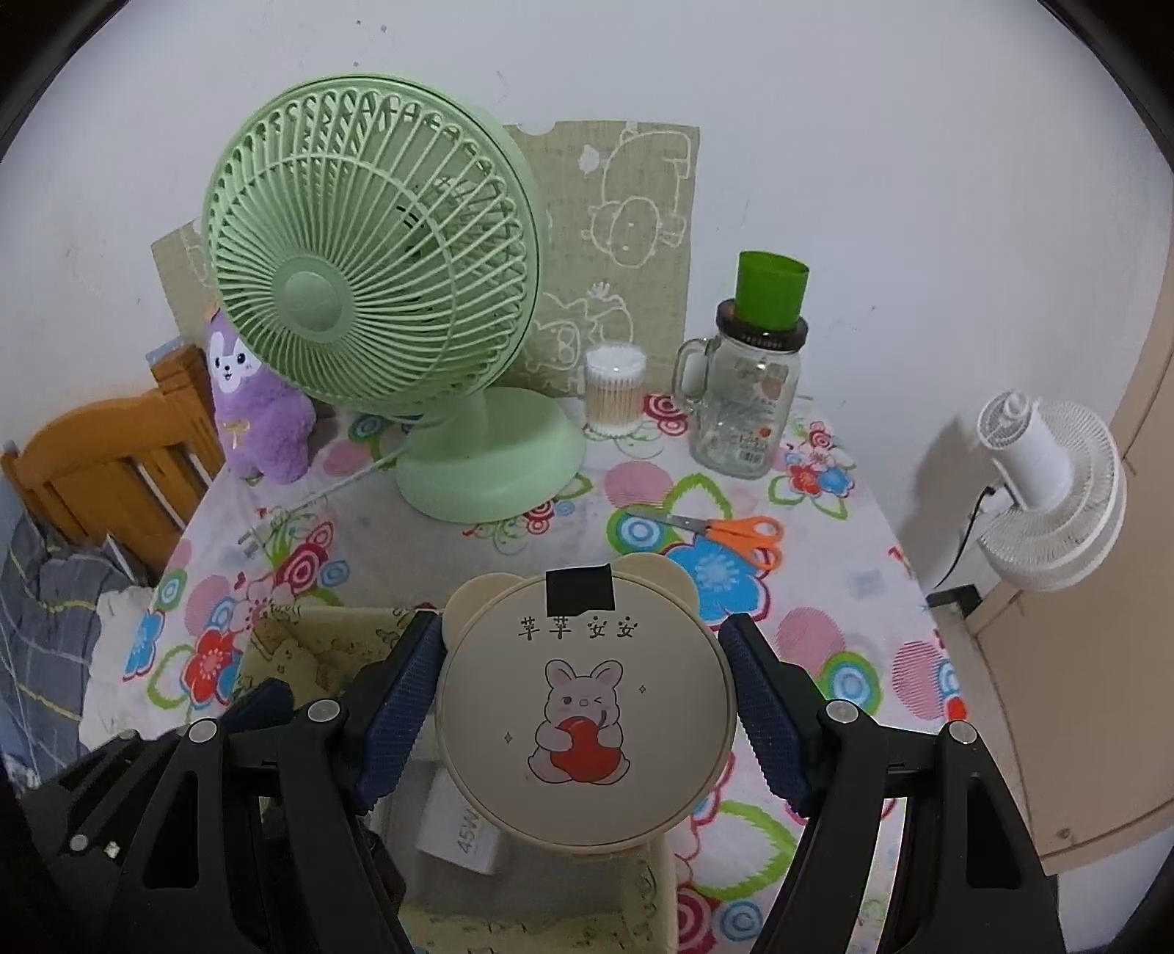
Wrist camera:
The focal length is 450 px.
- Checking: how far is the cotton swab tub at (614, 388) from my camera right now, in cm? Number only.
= 38.9
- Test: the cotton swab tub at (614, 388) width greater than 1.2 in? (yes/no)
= yes
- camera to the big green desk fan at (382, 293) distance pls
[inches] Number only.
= 7.0
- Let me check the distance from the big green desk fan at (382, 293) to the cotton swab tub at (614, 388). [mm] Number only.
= 244
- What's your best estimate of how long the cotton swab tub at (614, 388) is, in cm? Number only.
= 8.8
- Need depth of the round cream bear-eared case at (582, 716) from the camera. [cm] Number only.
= 9.9
